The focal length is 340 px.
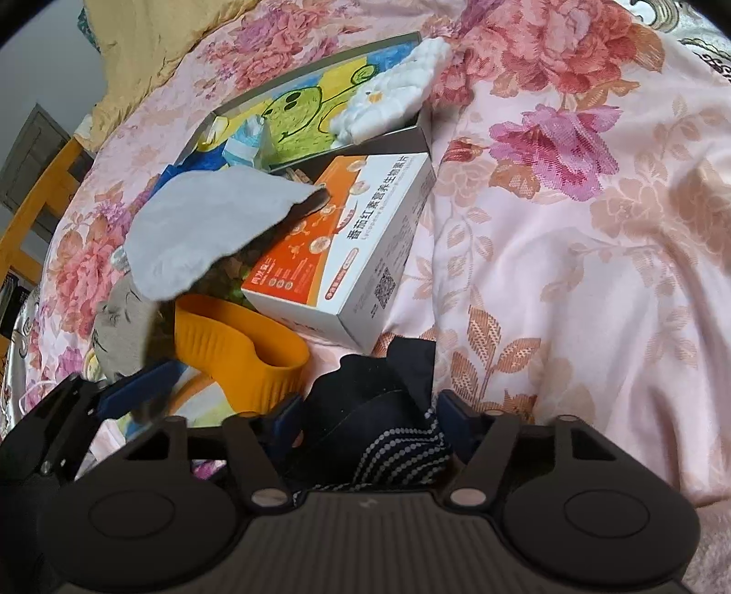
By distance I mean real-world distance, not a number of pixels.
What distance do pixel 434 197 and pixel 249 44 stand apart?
27.05 inches

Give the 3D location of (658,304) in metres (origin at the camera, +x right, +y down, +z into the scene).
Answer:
(0.119, -0.006, 0.102)

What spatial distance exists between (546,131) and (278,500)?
238mm

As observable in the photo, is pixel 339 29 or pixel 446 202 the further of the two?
pixel 339 29

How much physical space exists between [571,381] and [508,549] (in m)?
0.079

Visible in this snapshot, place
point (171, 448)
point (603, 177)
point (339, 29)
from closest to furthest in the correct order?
point (171, 448) → point (603, 177) → point (339, 29)

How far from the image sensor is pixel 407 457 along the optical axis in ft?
0.423

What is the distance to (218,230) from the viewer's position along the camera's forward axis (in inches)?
7.23

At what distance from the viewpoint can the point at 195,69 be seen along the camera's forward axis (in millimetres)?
555

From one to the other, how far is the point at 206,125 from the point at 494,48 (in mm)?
434

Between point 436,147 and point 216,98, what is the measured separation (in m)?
0.527

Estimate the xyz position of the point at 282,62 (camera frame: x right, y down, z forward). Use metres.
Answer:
(-0.161, -0.470, 0.479)

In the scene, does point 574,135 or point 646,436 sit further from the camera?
point 574,135

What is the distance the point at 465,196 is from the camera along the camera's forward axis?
0.176m

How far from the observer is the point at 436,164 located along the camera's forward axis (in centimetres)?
22.4

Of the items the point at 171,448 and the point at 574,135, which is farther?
the point at 574,135

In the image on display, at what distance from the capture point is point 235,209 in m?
0.190

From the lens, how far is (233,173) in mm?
204

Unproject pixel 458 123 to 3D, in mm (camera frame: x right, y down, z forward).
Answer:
(72, -160, 239)

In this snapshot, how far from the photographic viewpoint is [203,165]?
16.07 inches

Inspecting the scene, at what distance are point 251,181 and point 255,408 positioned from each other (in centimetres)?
14.2

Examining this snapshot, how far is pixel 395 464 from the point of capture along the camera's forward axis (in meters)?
0.129

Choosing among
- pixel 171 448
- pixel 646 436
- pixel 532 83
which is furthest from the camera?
pixel 532 83
